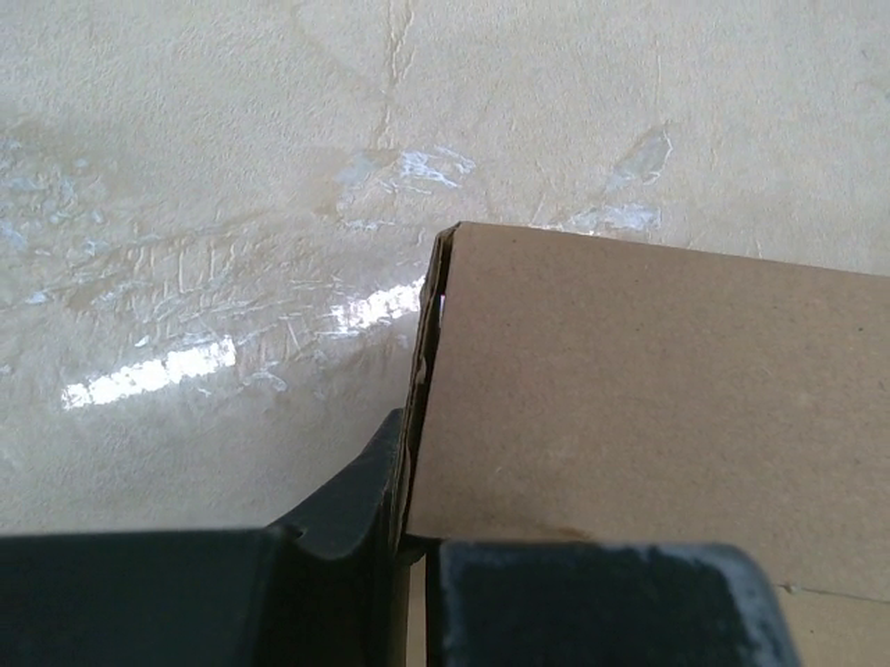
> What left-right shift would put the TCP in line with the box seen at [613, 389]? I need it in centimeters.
3.1 cm right, more or less.
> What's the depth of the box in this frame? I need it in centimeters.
I'd say 7.7 cm.
